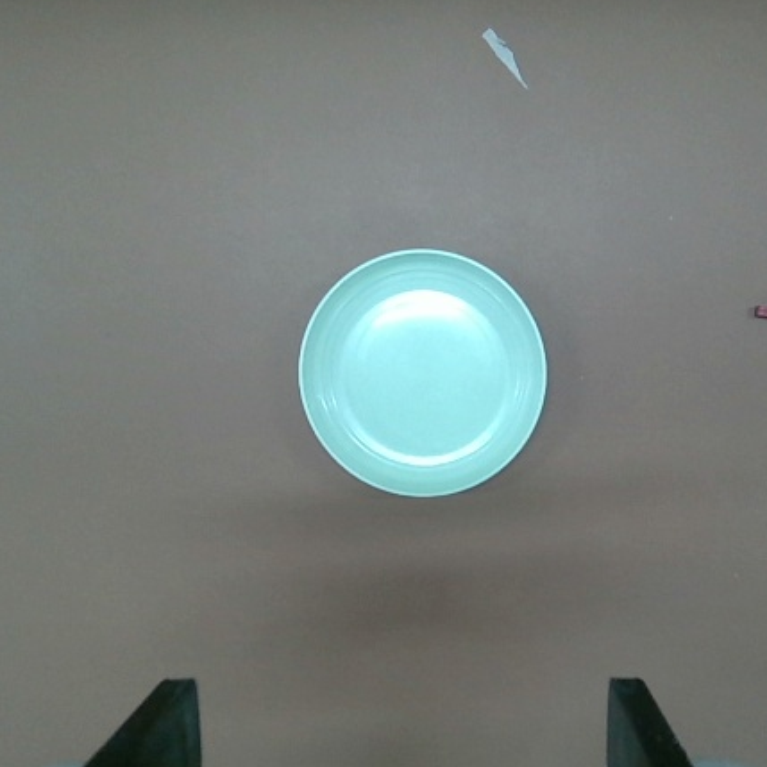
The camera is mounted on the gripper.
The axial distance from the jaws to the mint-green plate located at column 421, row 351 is 0.415 meters.
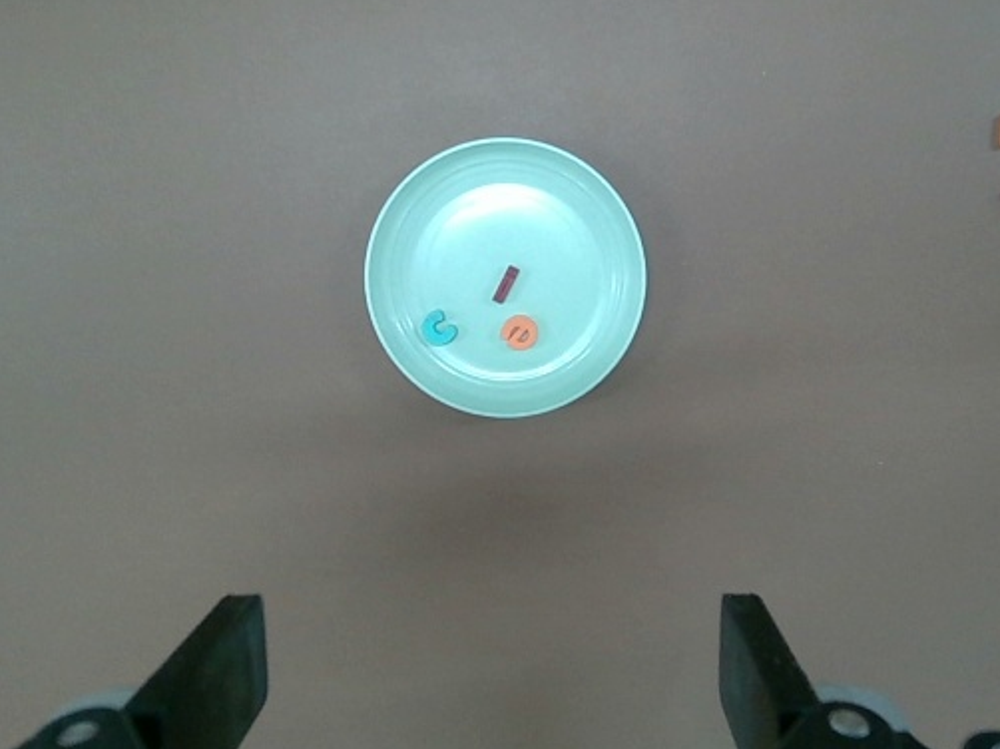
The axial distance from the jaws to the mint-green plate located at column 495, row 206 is 0.403 meters.
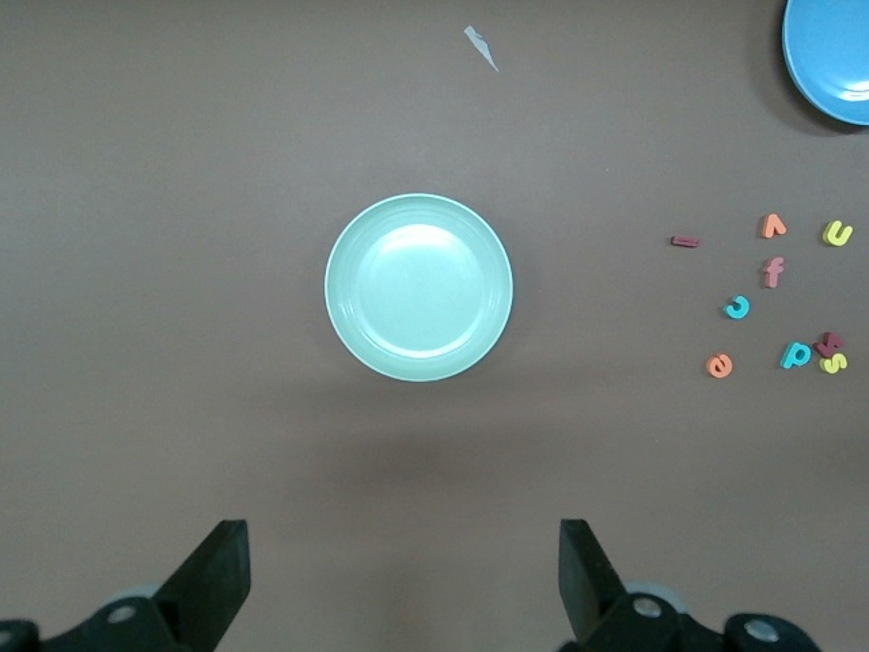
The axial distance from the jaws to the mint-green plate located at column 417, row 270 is 0.416 meters.
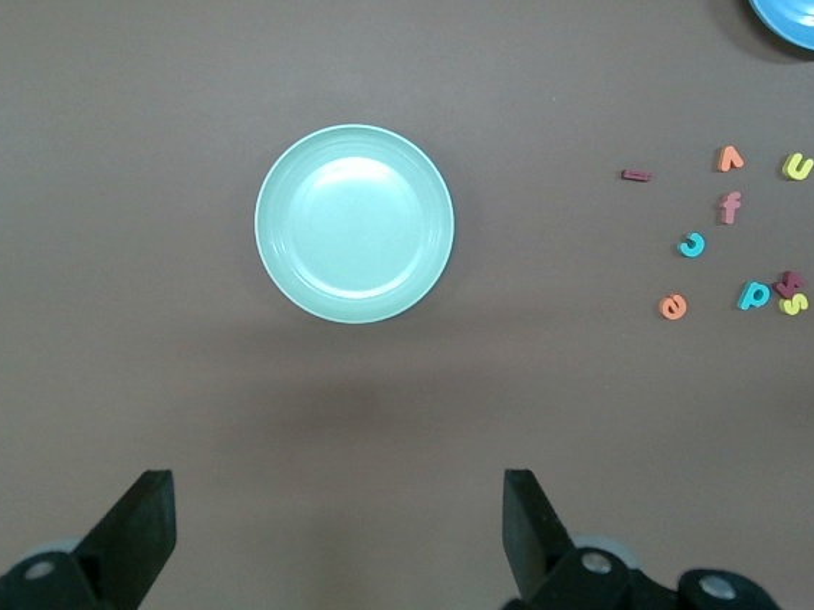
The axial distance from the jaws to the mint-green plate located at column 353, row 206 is 0.415 meters.
